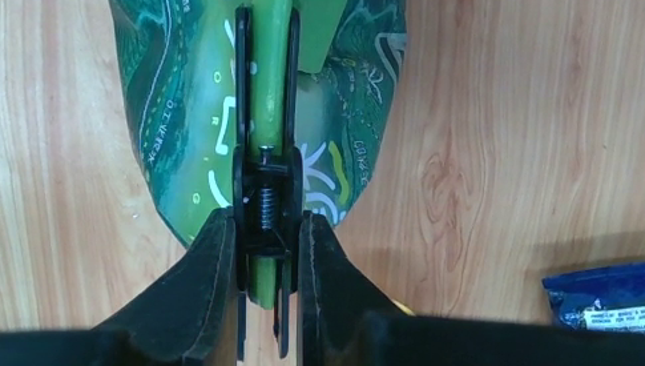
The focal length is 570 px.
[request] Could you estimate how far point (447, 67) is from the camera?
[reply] 0.352 m
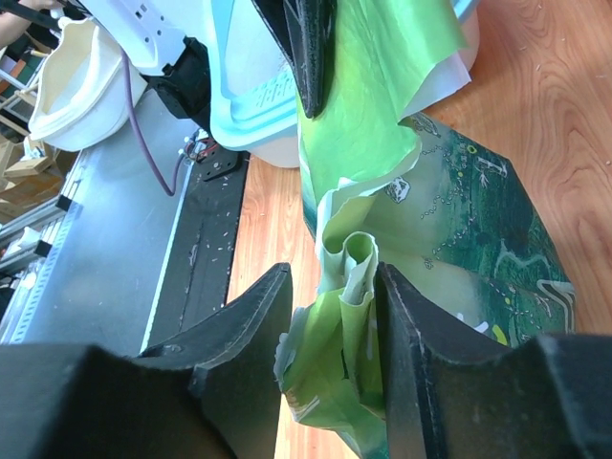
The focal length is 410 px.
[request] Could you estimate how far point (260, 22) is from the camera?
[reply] 0.663 m
